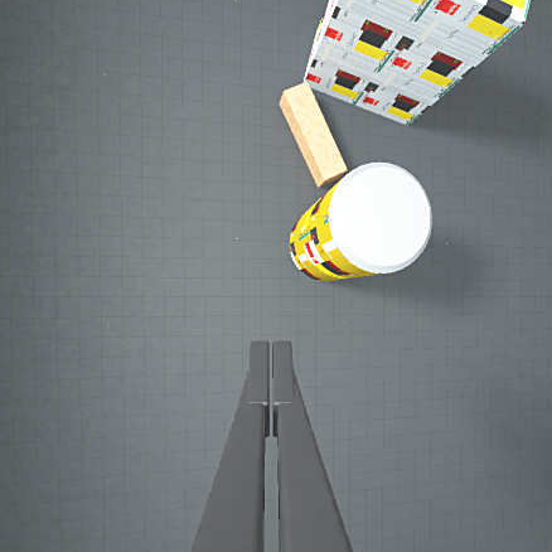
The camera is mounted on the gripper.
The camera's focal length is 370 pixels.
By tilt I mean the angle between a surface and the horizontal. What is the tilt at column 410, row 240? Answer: ~0 deg
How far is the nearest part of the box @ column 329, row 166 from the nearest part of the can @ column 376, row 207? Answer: ~1.9 centimeters
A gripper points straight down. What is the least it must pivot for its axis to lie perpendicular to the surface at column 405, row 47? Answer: ~90 deg
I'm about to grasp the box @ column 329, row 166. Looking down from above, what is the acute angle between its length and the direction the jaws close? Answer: ~64 deg
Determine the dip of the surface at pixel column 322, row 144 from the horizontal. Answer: ~0 deg
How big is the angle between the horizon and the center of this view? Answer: ~80 deg
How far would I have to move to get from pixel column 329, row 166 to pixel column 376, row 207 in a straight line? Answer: ~11.5 centimeters
